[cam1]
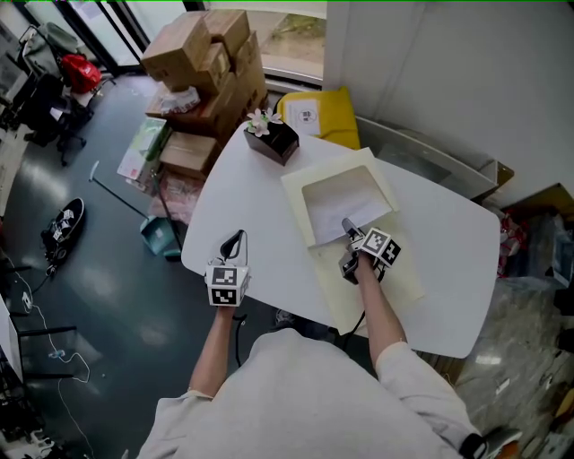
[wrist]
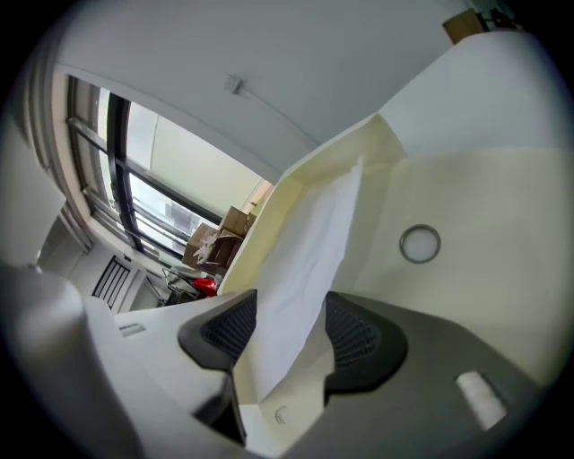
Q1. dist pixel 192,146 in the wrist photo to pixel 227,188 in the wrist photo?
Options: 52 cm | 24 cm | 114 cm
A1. 52 cm

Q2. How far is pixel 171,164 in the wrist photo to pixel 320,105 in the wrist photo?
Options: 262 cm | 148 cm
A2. 148 cm

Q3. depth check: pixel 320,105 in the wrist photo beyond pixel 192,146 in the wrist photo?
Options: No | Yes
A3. No

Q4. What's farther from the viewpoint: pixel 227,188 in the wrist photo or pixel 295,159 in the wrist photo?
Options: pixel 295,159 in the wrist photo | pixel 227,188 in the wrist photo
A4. pixel 227,188 in the wrist photo

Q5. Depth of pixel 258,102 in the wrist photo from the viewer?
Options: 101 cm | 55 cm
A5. 55 cm

